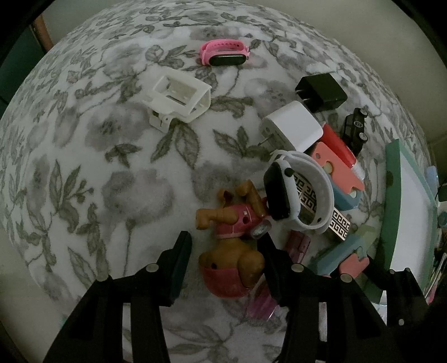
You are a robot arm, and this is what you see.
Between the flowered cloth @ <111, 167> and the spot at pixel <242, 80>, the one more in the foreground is the flowered cloth @ <111, 167>.
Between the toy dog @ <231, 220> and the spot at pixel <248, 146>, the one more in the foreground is the toy dog @ <231, 220>.
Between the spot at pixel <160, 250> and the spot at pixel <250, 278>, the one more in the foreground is the spot at pixel <250, 278>.
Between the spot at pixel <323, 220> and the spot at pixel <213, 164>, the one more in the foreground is the spot at pixel <323, 220>.
